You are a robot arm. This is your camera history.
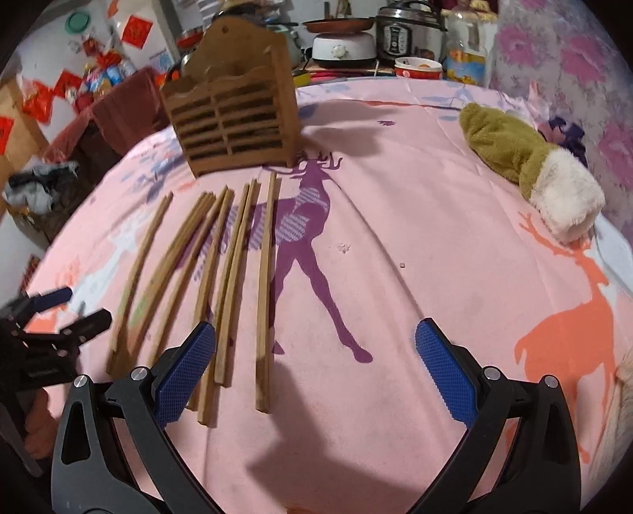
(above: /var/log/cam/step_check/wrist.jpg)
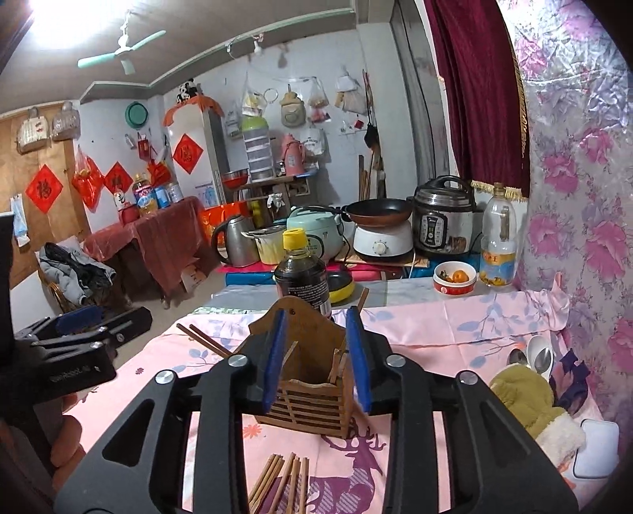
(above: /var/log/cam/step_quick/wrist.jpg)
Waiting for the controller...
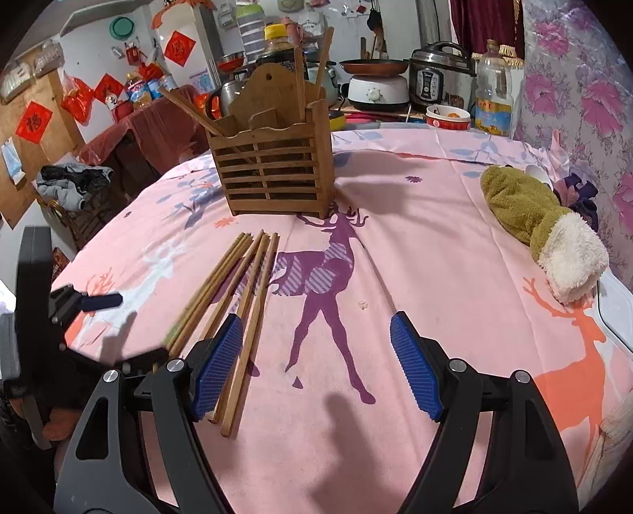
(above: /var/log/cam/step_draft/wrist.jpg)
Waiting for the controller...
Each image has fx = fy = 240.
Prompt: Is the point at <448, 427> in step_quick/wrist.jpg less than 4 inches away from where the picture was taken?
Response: yes

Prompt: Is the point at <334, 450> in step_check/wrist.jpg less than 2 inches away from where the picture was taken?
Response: no

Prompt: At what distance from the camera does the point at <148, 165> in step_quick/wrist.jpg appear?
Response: approx. 91.4 inches

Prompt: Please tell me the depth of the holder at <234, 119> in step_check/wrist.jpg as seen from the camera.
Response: approx. 8.8 inches

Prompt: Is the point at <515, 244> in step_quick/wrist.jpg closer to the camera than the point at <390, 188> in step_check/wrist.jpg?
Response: no

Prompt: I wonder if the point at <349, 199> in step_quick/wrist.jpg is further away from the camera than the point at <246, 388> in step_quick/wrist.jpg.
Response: yes

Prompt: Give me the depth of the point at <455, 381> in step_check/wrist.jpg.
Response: approx. 2.7 inches

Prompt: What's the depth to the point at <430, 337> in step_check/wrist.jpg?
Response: approx. 3.7 inches

